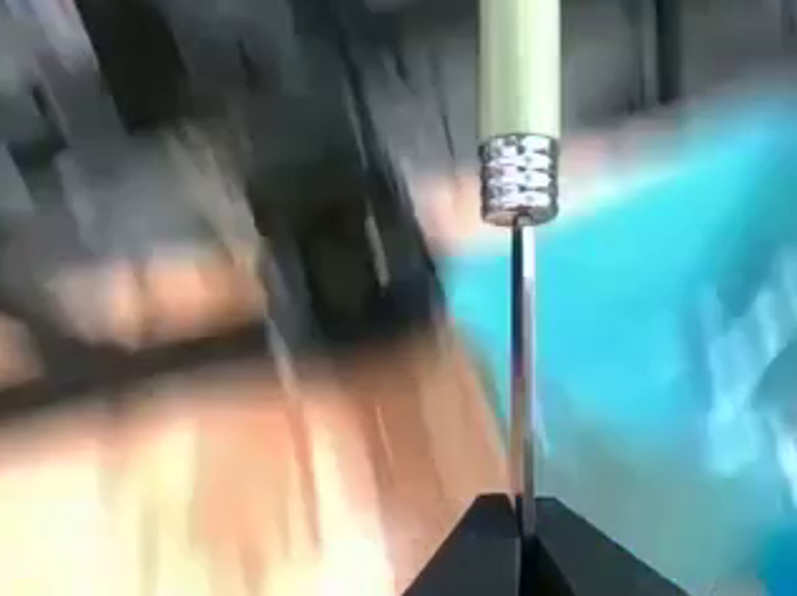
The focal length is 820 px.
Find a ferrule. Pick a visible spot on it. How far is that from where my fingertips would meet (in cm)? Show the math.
Where the fingertips would meet: pixel (530, 525), depth ≈ 10.9 cm
Ferrule: pixel (516, 179), depth ≈ 9.6 cm
Ahead = object depth − fingertip depth = 9.6 − 10.9 = -1.3 cm
Right of the fingertips ≈ -0.3 cm
Down from the fingertips ≈ -4.3 cm
Total distance = √(ahead² + right² + down²) = √((-1.3)² + (-0.3)² + (-4.3)²) = 4.5 cm
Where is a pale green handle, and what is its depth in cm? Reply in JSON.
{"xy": [516, 36], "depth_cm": 9.5}
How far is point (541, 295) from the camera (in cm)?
42.2
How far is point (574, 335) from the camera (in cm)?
44.4
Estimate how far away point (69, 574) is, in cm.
44.4
